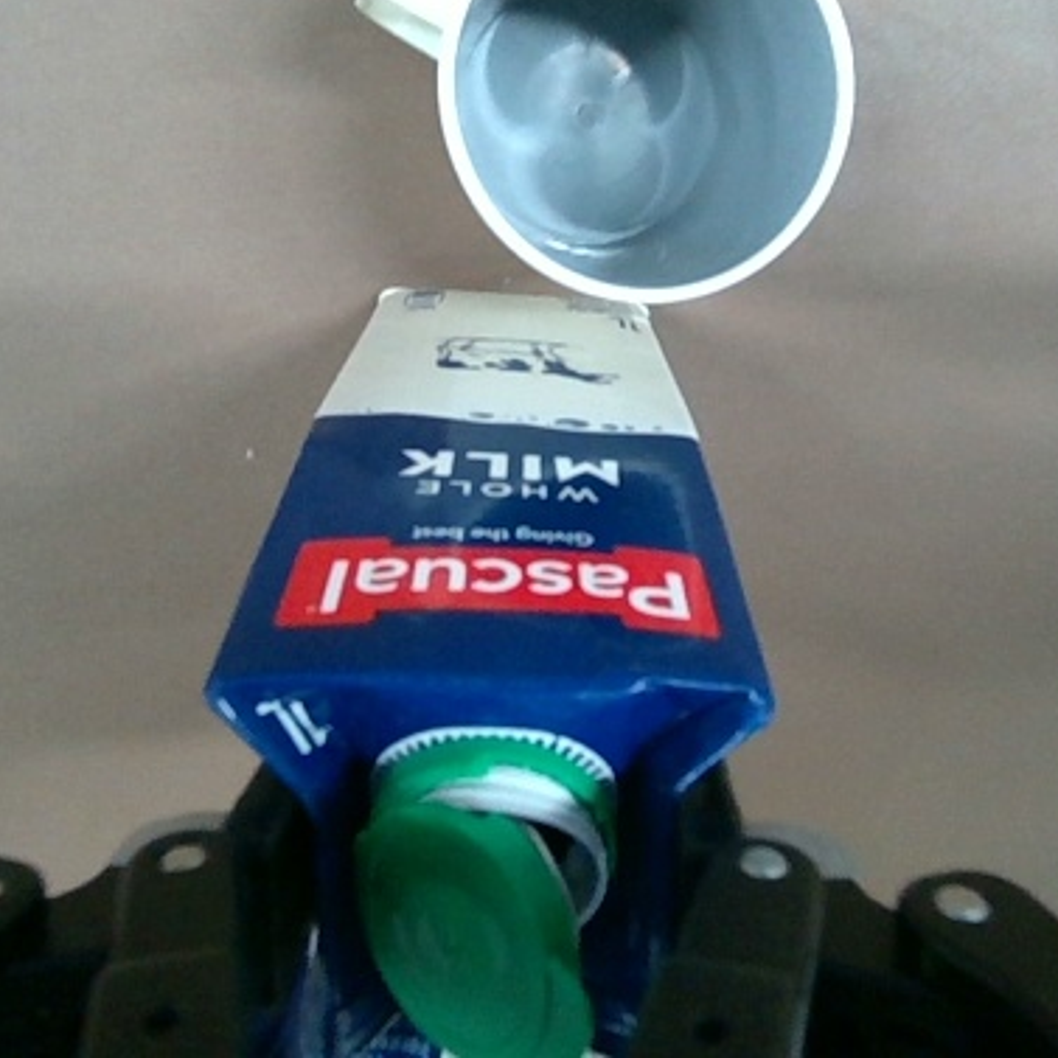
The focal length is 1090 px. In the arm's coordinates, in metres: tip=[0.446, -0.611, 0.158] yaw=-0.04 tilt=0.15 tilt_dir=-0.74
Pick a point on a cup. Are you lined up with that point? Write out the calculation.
Cup: pixel (646, 54)
Going straight down, the gripper lands at: (501, 807)
Error right in the image ≈ 0.053 m
Error up in the image ≈ 0.128 m
Image right, in the arm's axes = (cos(yaw), sin(yaw)) = (cos(-0.04), sin(-0.04)) = (0.999, -0.040)
Image up, in the arm's axes = (-sin(yaw), cos(yaw)) = (0.040, 0.999)
Move = error right × image right + error up × image up = 0.053 × (0.999, -0.040) + 0.128 × (0.040, 0.999) = (0.058, 0.126) m
Target = tip + move = (0.446, -0.611) + (0.058, 0.126) = (0.504, -0.485) m
Length of the move = √(0.058² + 0.126²) = 0.139 m
Lined up (within 0.02 m)? 0.139 ≥ 0.02, so no
